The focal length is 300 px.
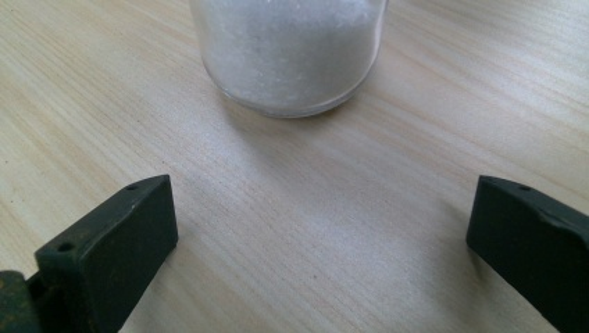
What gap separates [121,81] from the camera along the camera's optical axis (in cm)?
15.6

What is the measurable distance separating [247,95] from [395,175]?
73 millimetres

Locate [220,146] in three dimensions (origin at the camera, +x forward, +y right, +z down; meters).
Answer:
(0.138, -0.034, -0.009)

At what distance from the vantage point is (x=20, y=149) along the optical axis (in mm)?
136

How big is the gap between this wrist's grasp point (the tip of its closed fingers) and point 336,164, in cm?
2.6

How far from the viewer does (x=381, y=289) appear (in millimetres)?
111

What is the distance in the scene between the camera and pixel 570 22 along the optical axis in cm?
18.2

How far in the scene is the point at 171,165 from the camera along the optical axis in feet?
0.438

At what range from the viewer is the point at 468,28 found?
0.179 meters

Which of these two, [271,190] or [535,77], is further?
[535,77]

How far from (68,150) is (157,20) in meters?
0.092

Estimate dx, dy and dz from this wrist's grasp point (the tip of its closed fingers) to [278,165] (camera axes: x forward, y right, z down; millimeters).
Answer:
(22, -16, -7)

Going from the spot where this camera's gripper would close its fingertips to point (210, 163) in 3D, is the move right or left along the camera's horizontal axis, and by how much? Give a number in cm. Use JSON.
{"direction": "left", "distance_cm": 4.6}

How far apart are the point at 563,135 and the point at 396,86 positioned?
0.081 metres

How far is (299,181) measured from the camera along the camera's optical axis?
13.1 centimetres

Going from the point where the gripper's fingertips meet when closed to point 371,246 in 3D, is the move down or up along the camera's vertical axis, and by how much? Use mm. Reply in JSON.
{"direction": "down", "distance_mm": 25}

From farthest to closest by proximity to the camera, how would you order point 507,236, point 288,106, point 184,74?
point 184,74 → point 288,106 → point 507,236

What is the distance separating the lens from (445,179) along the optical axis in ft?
0.433

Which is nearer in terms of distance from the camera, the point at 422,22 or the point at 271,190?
the point at 271,190

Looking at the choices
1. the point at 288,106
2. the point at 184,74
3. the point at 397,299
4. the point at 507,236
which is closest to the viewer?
the point at 507,236

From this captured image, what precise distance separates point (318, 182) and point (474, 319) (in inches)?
2.98

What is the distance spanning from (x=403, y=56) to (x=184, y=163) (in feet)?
0.423

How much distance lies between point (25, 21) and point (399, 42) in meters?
0.217

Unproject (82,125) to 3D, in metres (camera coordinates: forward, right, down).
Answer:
(0.142, -0.100, -0.019)

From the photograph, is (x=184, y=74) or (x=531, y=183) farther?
(x=184, y=74)

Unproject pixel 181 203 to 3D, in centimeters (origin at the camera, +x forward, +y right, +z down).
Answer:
(12.6, -4.7, 1.5)

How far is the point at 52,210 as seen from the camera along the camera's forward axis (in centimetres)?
12.3
